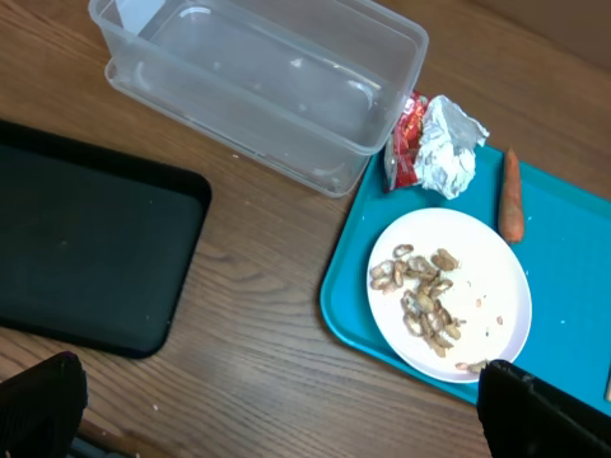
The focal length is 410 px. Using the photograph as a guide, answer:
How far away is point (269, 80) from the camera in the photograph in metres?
0.513

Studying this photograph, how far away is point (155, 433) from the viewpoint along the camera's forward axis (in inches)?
14.12

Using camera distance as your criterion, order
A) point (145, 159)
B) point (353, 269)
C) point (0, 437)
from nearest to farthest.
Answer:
1. point (0, 437)
2. point (145, 159)
3. point (353, 269)

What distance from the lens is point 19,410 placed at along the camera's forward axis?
0.229 ft

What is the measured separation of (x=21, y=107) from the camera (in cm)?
43.3

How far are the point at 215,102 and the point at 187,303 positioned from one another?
0.204 metres

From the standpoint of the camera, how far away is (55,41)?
0.470 m

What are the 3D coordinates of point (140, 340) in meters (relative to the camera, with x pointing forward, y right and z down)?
(0.381, -0.156, 0.105)

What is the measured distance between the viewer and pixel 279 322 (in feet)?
1.363

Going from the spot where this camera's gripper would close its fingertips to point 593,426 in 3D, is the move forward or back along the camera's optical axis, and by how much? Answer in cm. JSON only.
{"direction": "back", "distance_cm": 2.8}

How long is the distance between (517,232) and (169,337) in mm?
397

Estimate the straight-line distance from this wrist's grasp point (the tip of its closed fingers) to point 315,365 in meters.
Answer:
0.330

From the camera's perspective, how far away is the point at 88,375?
36.2 centimetres

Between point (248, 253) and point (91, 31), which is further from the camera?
point (91, 31)

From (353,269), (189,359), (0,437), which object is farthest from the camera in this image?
(353,269)

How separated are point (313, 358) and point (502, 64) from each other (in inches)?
19.82

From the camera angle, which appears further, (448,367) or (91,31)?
(91,31)

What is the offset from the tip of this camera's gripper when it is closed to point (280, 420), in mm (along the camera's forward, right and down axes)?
(290, -17, 145)

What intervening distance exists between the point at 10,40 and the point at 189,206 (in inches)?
11.61

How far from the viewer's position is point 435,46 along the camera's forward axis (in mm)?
598

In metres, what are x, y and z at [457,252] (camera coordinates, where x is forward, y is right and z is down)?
(0.474, 0.170, 0.027)

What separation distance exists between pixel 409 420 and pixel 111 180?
0.390 meters

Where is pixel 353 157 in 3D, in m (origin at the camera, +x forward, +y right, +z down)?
(0.402, 0.045, -0.069)

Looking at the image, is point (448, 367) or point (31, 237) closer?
point (31, 237)

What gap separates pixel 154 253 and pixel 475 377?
34.8cm

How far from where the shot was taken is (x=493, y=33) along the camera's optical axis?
63.3 cm

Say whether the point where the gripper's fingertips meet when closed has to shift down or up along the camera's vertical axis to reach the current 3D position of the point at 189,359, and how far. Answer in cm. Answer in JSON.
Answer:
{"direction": "down", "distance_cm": 9.0}
